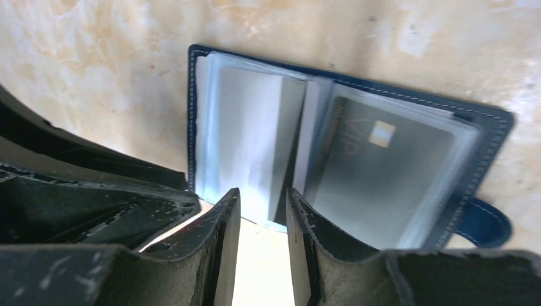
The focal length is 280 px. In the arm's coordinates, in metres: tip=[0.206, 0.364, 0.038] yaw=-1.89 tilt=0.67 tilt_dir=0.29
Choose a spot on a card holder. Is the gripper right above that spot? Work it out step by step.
Card holder: pixel (468, 218)
Where the gripper would land: (269, 186)
Offset right in the image: about 0.098 m
Offset up in the image: about -0.001 m
Image right, in the arm's axes = (cos(yaw), sin(yaw)) = (cos(-1.89), sin(-1.89)) = (-0.314, -0.949)
Image up, in the arm's axes = (-sin(yaw), cos(yaw)) = (0.949, -0.314)
Move = offset right * image right + offset up * image up = 0.098 * (-0.314, -0.949) + (-0.001) * (0.949, -0.314) = (-0.032, -0.093) m
New position = tip + move = (0.206, 0.364) + (-0.032, -0.093) = (0.174, 0.271) m
Length of the move = sqrt((-0.032)^2 + (-0.093)^2) = 0.098 m
Lined up (within 0.02 m)? 0.098 >= 0.02, so no
